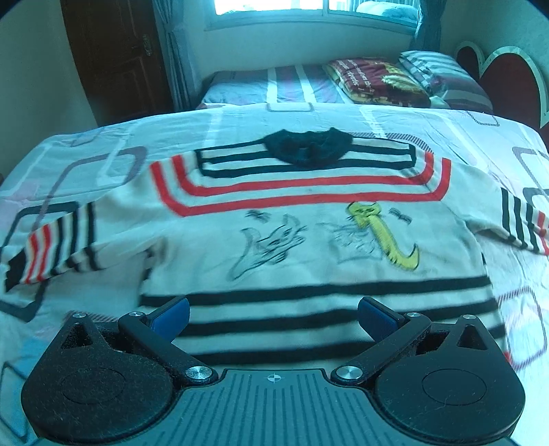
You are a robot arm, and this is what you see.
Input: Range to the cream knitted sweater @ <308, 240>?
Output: 12.1 inches
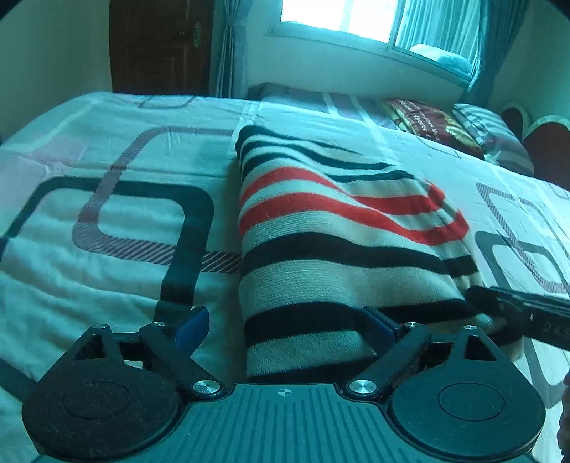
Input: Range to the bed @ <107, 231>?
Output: 8.7 inches
